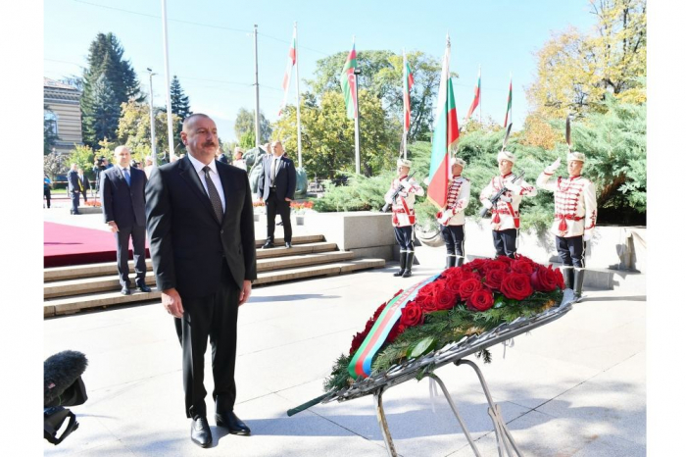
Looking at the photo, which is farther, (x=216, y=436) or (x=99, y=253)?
(x=99, y=253)

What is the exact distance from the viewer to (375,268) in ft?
36.8

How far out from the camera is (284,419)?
3.82 m

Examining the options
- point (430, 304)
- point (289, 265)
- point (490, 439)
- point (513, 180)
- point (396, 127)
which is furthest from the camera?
point (396, 127)

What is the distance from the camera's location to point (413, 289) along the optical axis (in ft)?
7.93

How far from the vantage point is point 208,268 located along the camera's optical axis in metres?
3.47

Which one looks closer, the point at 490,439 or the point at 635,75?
the point at 490,439

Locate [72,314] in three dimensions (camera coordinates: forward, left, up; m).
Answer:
(7.30, 3.53, -1.12)

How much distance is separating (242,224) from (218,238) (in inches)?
11.2

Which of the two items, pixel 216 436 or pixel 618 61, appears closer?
pixel 216 436

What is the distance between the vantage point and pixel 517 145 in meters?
11.7

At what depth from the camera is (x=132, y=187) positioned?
7664mm

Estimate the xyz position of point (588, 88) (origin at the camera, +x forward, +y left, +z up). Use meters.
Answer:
(24.83, -10.87, 6.18)

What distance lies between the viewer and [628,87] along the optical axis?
2406cm

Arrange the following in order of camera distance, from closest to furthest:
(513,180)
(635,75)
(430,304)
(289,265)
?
1. (430,304)
2. (513,180)
3. (289,265)
4. (635,75)

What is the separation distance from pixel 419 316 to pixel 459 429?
1765mm

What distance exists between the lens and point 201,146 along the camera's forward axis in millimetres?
3443

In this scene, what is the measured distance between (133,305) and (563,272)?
6.16 meters

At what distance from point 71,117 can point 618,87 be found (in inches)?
2609

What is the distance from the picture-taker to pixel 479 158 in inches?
507

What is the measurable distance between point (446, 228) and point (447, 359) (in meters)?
7.57

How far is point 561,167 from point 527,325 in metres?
8.53

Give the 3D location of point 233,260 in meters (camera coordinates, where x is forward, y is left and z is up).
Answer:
(3.57, 0.70, -0.20)
